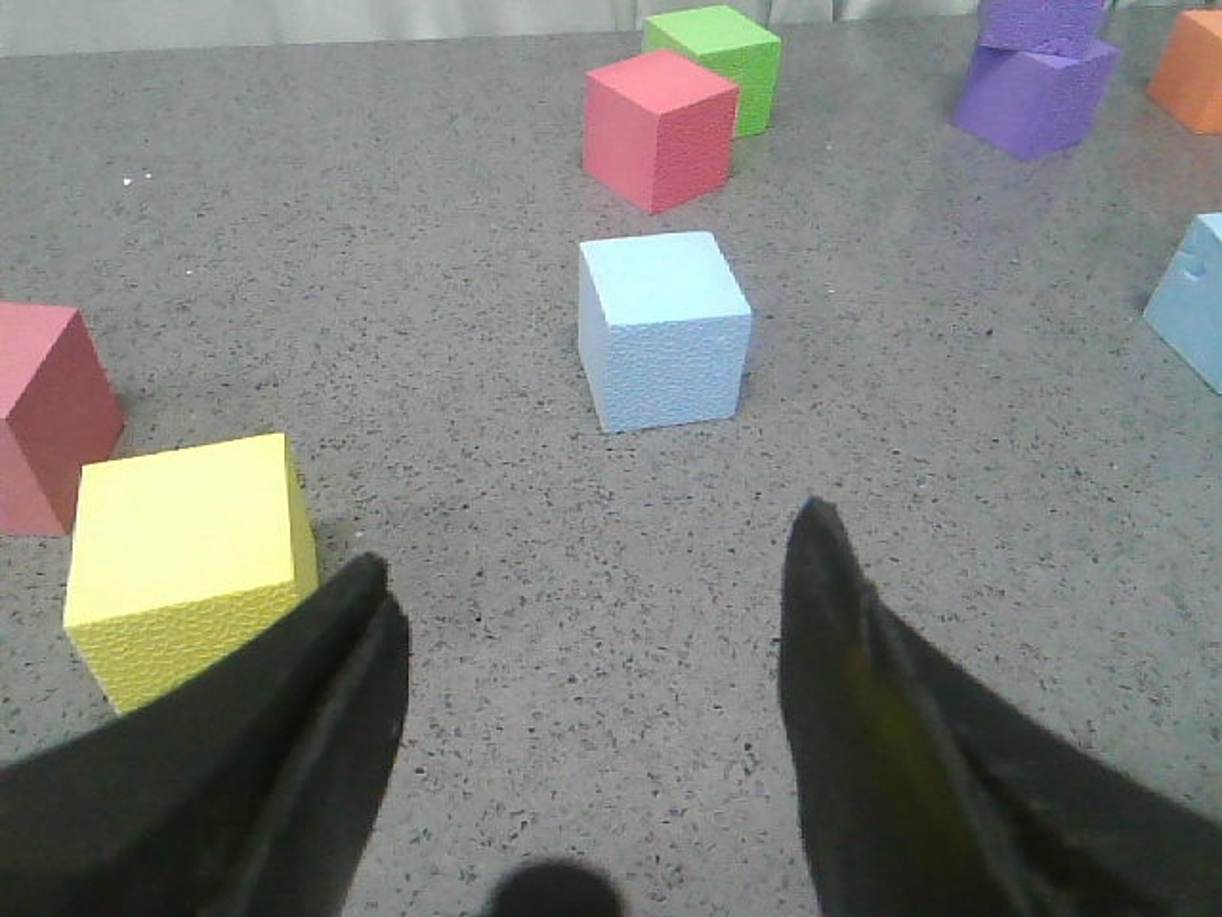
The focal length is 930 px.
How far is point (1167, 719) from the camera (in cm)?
31.4
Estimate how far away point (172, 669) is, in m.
0.278
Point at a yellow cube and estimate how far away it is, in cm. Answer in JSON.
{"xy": [186, 558], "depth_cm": 27.1}
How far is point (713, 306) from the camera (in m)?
0.371
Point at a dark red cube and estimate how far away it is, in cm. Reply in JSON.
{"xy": [50, 413], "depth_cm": 33.4}
